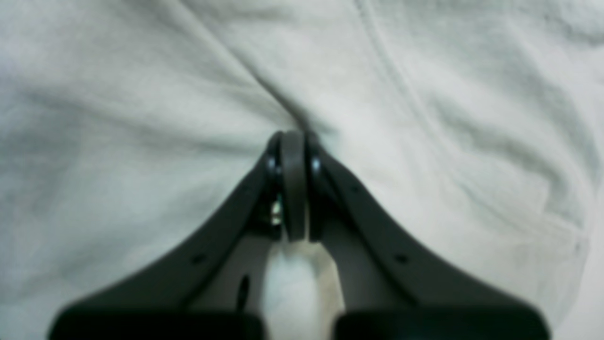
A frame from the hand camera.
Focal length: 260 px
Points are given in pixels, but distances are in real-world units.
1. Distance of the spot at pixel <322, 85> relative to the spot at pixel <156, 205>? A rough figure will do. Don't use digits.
nine centimetres
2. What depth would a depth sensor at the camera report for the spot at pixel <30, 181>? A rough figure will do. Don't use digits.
eleven centimetres
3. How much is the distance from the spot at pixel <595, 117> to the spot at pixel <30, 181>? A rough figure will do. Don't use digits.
twenty-six centimetres
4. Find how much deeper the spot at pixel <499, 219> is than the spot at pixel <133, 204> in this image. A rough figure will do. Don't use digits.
two centimetres
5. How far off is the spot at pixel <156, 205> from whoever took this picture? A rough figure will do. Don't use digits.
twelve centimetres
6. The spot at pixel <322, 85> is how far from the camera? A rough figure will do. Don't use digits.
twelve centimetres
